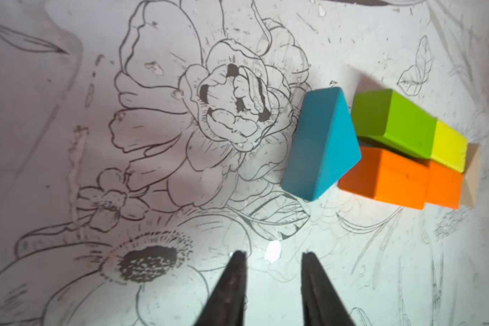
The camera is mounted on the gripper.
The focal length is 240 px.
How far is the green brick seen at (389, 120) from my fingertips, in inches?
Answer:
4.2
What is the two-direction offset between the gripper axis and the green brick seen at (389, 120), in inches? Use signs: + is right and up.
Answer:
2.8, 1.0
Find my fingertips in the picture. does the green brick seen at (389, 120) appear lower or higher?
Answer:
higher
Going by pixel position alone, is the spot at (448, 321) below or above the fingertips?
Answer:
below
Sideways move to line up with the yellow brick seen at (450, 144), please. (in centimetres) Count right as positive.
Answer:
14.4
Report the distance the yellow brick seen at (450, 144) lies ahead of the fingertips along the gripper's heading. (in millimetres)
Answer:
107
